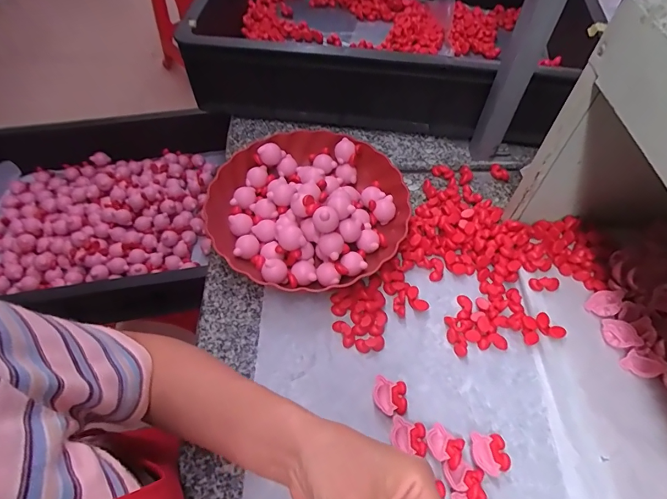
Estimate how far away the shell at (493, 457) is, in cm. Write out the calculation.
Opposite edges: (492, 433), (492, 476)
True span ≈ 4.1 cm
Apparent span = 476 - 433 = 43 px
Focal length ≈ 410 px
Depth = focal length * true span / apparent span = 410 * 4.1 / 43 = 39.1 cm
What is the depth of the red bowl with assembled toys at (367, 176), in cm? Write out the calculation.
Opposite edges: (204, 210), (410, 210)
True span ≈ 25.8 cm
Apparent span = 410 - 204 = 206 px
Depth = focal length * true span / apparent span = 410 * 25.8 / 206 = 51.3 cm
